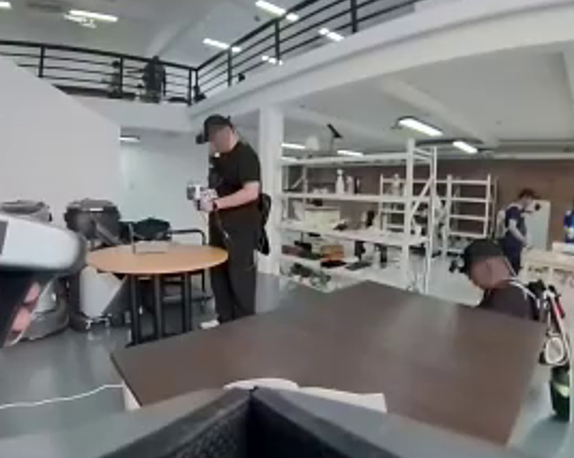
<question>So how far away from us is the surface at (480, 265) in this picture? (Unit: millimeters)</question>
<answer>About 1590 mm.</answer>
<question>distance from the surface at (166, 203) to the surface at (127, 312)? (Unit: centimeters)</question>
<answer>~441.6 cm</answer>
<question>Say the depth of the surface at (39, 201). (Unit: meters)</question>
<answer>Looks like 3.248 m.</answer>
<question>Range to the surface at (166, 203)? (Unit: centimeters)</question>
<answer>666.9 cm from the camera.</answer>
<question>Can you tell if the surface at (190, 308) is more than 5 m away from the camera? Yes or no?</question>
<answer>no</answer>
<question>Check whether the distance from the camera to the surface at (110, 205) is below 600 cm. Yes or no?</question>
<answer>yes</answer>
